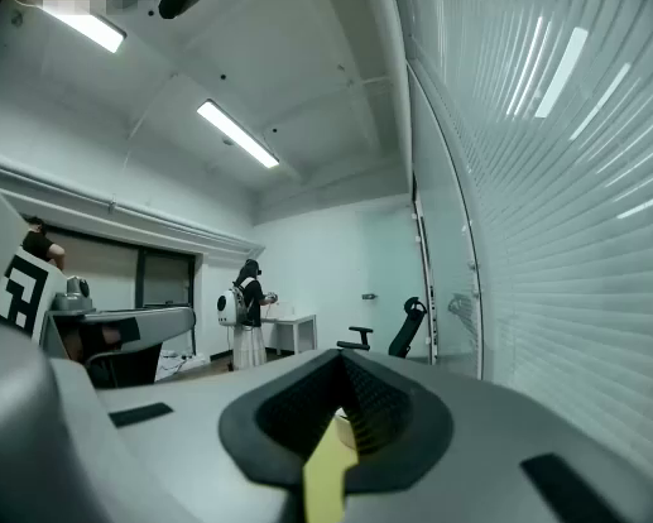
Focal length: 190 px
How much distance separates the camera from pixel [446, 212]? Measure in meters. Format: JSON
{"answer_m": 0.72}
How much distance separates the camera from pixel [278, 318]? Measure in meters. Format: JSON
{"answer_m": 2.27}
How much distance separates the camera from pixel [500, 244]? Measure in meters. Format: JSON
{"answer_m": 0.30}
